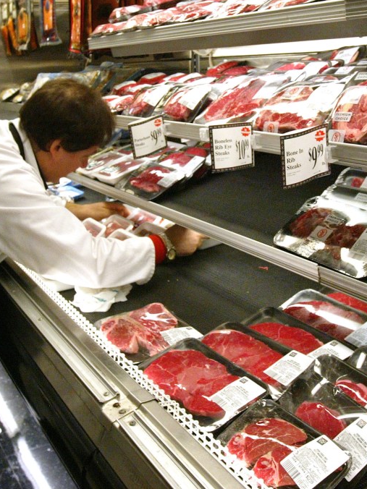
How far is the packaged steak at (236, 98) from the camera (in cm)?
198.6
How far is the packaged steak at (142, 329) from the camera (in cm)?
186.7
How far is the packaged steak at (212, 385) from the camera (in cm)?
153.7
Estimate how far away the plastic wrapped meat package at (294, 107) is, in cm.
169.2
